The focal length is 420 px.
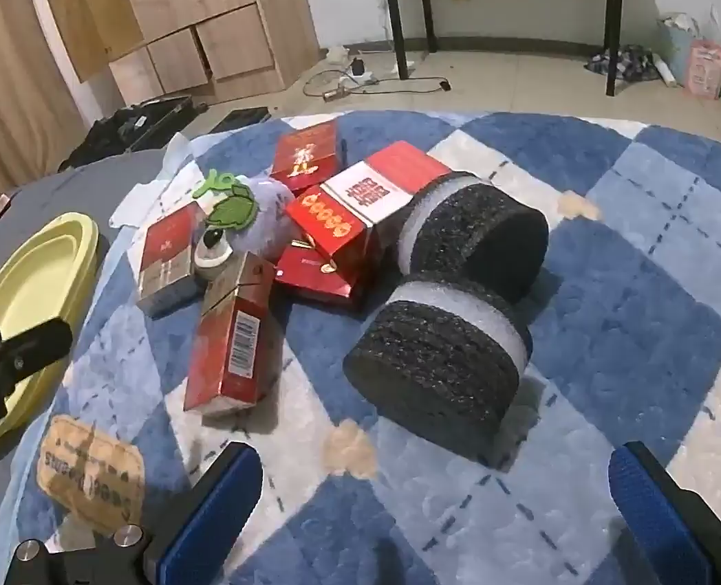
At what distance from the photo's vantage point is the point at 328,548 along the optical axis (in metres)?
0.178

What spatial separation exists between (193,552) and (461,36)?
2.081 metres

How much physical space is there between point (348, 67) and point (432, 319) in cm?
185.6

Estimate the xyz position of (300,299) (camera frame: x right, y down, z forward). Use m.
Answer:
(-0.038, 0.004, 0.272)

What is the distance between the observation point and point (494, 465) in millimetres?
177

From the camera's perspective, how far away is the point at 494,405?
0.149 metres

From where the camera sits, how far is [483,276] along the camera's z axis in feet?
0.630

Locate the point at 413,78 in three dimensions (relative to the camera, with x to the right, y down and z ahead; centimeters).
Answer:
(18.2, -86.7, 156.0)

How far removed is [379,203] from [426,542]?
179 mm

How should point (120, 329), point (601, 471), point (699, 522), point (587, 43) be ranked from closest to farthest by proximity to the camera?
point (699, 522)
point (601, 471)
point (120, 329)
point (587, 43)

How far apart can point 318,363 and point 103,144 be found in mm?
1990

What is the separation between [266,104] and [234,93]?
0.284 metres

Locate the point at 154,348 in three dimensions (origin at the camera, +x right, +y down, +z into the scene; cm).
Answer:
(-15.8, 3.8, 29.5)

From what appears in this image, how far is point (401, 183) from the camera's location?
24.7 centimetres

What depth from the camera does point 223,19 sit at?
5.052 feet

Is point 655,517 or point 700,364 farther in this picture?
point 700,364

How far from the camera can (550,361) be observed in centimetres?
19.9

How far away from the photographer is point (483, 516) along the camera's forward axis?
16.5cm

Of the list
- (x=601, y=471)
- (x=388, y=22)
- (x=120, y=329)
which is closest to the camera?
(x=601, y=471)

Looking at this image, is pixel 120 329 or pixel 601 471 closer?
pixel 601 471

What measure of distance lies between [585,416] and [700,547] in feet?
0.448

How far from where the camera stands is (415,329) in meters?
0.156

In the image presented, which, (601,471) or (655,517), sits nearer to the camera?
(655,517)
